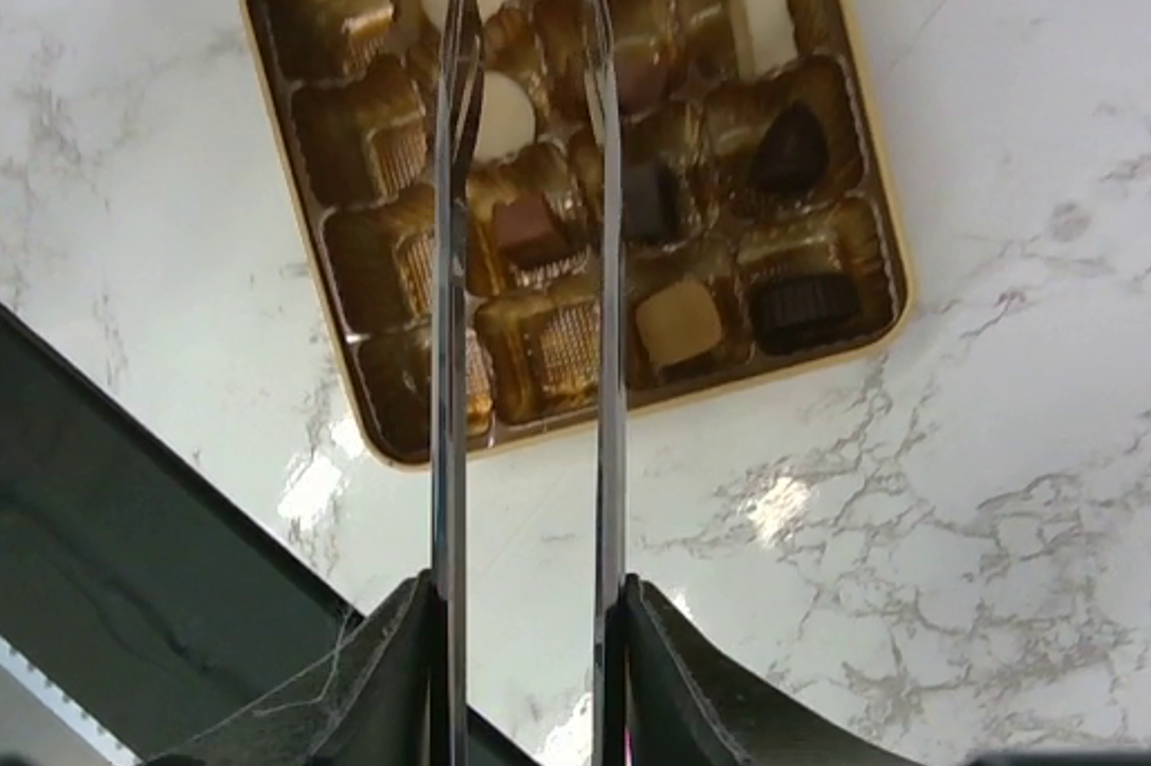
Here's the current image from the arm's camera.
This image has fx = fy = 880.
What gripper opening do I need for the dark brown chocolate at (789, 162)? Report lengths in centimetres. About 2.3 centimetres
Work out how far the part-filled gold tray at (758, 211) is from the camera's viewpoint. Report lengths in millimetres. About 293 millimetres
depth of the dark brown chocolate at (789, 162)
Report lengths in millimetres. About 285 millimetres
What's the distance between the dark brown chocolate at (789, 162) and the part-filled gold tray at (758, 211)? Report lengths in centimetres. About 1.8 centimetres
